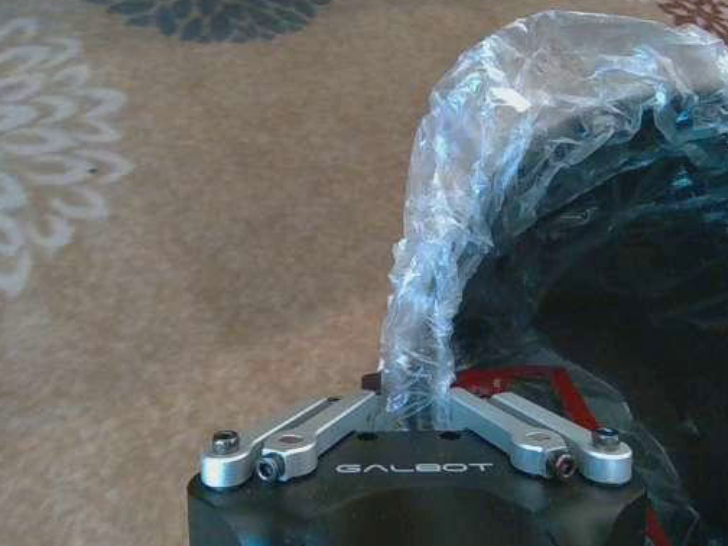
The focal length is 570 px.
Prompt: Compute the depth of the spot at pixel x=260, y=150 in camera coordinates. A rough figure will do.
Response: 0.62 m

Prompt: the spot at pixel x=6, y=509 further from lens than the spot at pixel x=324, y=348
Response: no

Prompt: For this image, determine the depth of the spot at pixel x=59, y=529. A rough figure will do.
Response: 0.40 m

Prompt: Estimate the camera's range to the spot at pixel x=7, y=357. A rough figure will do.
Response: 0.45 m

